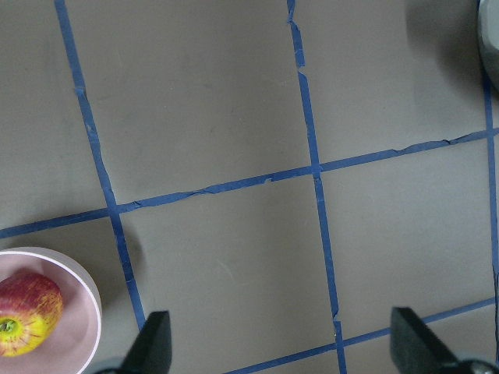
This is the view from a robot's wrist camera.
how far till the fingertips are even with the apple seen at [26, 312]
16.8 centimeters from the fingertips.
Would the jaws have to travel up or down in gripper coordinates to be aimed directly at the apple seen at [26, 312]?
It's down in the gripper's frame.
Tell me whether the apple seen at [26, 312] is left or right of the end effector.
Looks like left.
